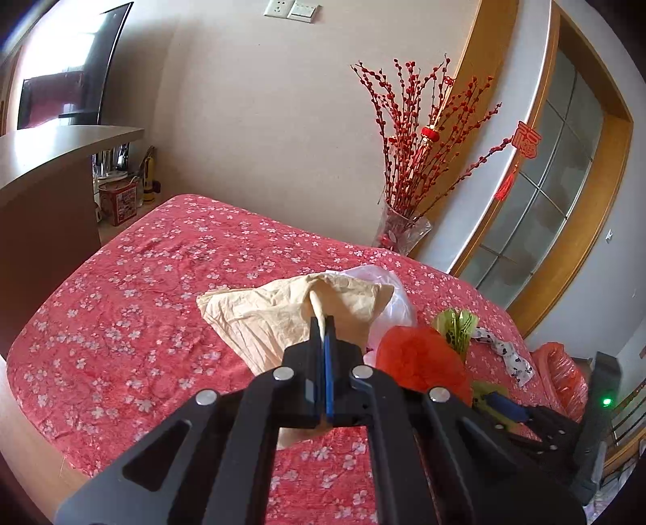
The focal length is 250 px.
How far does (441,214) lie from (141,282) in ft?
3.166

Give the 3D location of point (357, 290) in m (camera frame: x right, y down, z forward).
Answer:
(0.021, 0.015, 0.142)

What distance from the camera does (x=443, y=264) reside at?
100.7cm

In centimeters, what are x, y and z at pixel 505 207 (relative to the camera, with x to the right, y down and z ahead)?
(106.5, -32.6, 112.4)

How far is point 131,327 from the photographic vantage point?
162 millimetres

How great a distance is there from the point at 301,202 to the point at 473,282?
1.252 meters

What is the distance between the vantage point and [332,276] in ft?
0.471

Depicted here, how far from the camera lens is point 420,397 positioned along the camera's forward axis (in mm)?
71

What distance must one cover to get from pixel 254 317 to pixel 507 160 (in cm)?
106.2

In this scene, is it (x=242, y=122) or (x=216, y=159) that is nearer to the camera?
(x=242, y=122)

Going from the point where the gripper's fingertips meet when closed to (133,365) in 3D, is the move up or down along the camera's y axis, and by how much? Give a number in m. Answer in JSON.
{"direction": "down", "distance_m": 0.043}

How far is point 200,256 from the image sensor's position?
10.43 inches

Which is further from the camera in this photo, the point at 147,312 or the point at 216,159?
the point at 216,159

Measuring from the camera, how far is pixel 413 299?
13.46 inches

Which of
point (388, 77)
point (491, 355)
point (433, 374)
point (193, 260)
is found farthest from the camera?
point (388, 77)

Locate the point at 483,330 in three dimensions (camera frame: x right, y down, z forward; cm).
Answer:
(24.7, 10.1, 31.1)

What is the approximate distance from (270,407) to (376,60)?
902mm

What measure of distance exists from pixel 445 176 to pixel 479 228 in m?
0.290

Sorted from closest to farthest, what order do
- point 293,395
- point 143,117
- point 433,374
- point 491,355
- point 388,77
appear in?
point 293,395, point 433,374, point 491,355, point 388,77, point 143,117

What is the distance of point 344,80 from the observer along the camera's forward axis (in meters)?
0.643

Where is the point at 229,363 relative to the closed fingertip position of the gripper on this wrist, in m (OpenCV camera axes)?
(-0.074, 0.045, 0.048)

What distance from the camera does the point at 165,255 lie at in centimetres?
24.4

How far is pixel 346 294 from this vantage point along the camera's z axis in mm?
140

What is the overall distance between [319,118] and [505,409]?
0.867 meters

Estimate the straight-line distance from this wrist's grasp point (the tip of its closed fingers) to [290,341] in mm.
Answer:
19

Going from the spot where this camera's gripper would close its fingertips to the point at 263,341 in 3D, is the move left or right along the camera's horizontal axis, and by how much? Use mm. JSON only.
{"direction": "left", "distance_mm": 34}
